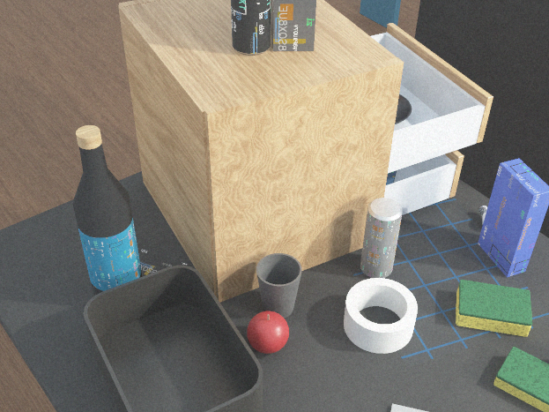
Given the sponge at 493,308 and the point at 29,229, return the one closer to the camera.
The sponge at 493,308.

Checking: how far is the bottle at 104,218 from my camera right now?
0.964m.

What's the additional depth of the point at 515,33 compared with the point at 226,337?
0.436m.

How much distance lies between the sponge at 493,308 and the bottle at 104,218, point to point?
0.583m.

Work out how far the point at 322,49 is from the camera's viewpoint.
0.995m.

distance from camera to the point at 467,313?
1.040m.

